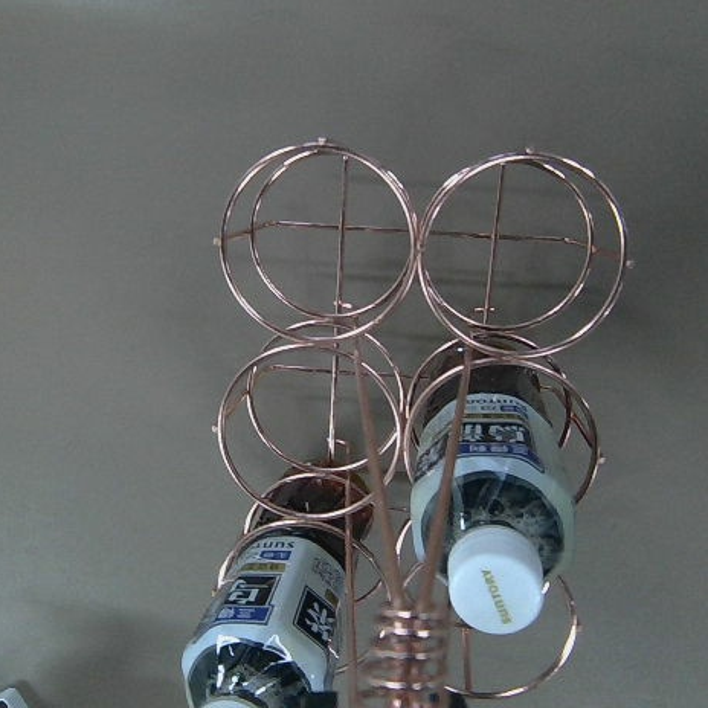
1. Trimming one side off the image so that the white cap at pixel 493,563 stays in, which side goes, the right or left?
Left.
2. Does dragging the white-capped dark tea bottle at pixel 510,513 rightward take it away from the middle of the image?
Yes.
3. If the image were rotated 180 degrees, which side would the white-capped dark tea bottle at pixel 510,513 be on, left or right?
Left.
